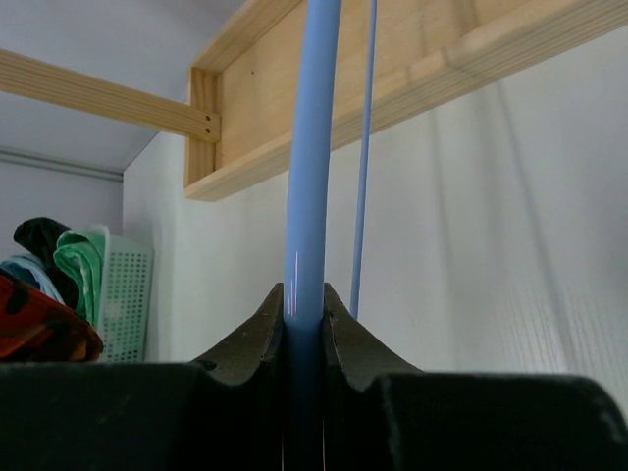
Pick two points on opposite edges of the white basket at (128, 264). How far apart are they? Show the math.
Actual size ≈ 9.8 cm
Edge pixels: (101, 294), (149, 291)
Size in the image = √((149 - 101)² + (294 - 291)²) = 48 px
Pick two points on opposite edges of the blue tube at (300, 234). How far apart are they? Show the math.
Actual size ≈ 1.0 cm
Edge pixels: (286, 234), (324, 235)
Size in the image = √((324 - 286)² + (235 - 234)²) = 38 px
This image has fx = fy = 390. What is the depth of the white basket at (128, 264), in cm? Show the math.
Distance = focal length · actual size / size in the image = 390 · 9.8 / 48 = 79.6 cm
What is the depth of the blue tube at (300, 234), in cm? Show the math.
Distance = focal length · actual size / size in the image = 390 · 1.0 / 38 = 10.3 cm
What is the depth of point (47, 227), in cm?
72.8
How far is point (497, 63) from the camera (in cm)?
29.0
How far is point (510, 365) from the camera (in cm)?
28.1
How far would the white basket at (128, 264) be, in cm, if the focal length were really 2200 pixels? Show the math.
Distance = focal length · actual size / size in the image = 2200 · 9.8 / 48 = 449.2 cm
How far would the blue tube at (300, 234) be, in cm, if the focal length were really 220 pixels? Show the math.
Distance = focal length · actual size / size in the image = 220 · 1.0 / 38 = 5.8 cm
